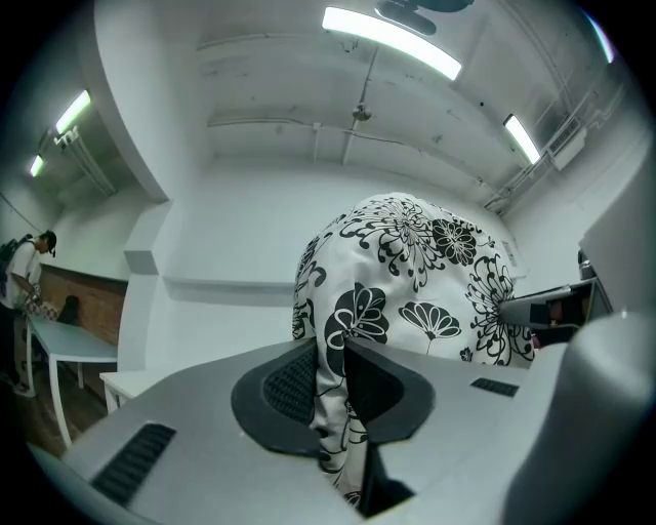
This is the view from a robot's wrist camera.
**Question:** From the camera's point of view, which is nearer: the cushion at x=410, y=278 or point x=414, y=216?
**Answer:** the cushion at x=410, y=278

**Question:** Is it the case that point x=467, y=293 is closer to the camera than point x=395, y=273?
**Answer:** no

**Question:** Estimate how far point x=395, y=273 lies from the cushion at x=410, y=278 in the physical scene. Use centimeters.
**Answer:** 1.9 cm

